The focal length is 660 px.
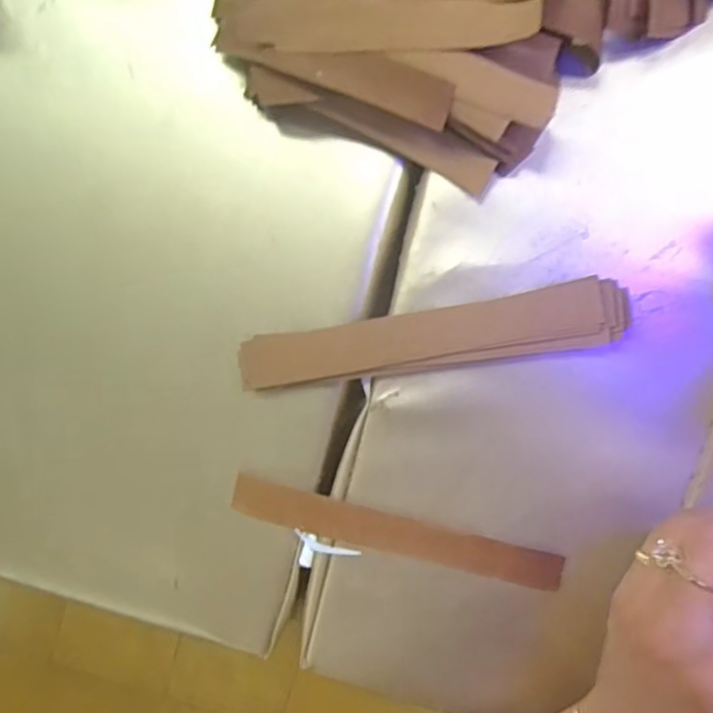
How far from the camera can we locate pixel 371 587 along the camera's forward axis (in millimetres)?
326

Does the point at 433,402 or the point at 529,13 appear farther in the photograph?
the point at 433,402

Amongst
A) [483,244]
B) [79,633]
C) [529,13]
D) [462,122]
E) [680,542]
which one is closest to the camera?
[680,542]

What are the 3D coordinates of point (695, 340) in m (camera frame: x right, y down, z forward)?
(0.157, -0.007, 0.290)

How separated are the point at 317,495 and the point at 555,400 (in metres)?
0.124

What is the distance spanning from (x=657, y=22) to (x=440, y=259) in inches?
5.22

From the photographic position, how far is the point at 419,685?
1.066 ft

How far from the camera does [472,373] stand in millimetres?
308

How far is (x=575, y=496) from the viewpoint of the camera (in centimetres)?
30.5

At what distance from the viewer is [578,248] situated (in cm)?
29.6

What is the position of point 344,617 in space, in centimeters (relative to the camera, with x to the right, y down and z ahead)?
(-0.4, 12.9, 32.8)

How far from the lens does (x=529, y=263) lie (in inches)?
11.79

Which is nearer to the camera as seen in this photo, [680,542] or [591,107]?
[680,542]

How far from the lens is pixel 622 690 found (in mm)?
248

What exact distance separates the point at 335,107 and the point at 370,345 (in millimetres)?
106

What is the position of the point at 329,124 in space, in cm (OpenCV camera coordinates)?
(-1.1, -10.5, 30.5)

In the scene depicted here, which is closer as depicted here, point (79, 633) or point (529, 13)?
point (529, 13)

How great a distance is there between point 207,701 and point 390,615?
92.9cm

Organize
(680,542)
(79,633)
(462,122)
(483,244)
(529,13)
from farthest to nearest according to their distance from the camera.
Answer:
1. (79,633)
2. (483,244)
3. (462,122)
4. (529,13)
5. (680,542)

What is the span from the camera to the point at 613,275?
0.961 ft

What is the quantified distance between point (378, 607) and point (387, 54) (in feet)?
0.826

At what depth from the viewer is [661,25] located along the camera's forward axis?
261mm

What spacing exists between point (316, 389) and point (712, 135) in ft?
0.714
